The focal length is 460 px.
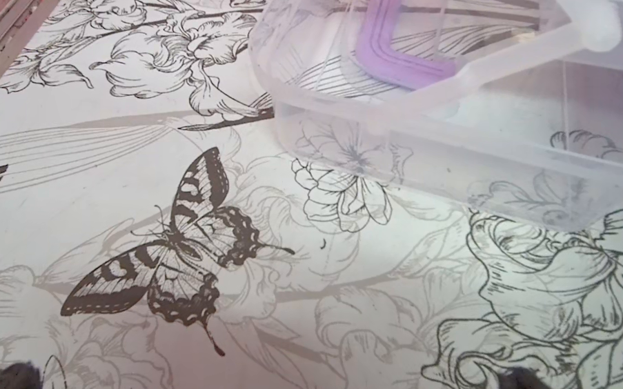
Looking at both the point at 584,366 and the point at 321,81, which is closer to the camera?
the point at 584,366

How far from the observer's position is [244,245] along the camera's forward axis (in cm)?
19.8

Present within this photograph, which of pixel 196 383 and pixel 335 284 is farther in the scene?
pixel 335 284

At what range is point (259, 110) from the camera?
240 millimetres

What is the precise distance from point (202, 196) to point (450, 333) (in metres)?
0.114

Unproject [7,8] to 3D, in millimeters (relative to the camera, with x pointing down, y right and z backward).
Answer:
(-136, -239, -330)

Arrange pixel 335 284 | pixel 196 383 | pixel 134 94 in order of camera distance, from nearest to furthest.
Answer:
pixel 196 383 → pixel 335 284 → pixel 134 94

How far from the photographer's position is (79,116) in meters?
0.237

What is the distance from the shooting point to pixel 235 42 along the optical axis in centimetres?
26.9

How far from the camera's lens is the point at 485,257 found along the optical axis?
0.653 ft

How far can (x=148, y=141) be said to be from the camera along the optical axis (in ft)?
0.749

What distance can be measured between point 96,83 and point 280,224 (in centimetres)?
13.7

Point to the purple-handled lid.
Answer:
(403, 24)

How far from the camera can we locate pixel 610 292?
0.192 m

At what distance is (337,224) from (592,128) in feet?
0.442

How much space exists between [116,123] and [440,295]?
0.566 feet

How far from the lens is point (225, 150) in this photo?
0.226m

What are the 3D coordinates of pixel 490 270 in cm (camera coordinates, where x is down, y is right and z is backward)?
(2.7, 7.0, -19.6)
